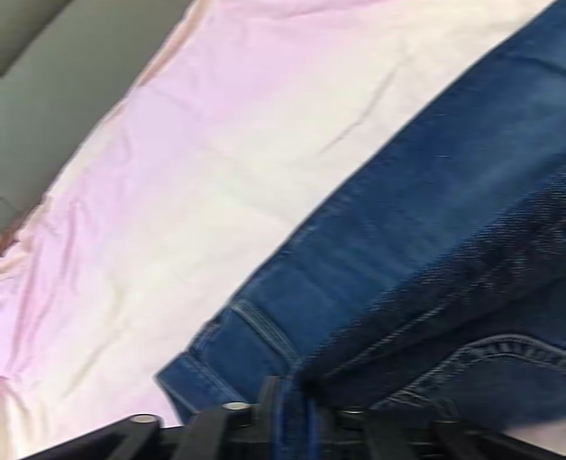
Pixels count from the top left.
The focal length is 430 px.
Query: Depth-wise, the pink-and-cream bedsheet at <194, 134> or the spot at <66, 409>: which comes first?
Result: spot at <66, 409>
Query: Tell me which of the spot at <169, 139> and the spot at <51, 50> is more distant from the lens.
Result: spot at <51, 50>
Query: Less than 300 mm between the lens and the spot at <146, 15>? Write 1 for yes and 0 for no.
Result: 0
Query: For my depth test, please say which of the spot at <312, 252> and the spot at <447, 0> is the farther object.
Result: spot at <447, 0>
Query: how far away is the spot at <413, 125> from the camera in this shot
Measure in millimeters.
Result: 383
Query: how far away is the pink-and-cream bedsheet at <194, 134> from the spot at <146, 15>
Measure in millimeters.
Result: 446
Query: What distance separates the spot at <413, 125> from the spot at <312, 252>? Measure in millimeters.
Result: 155
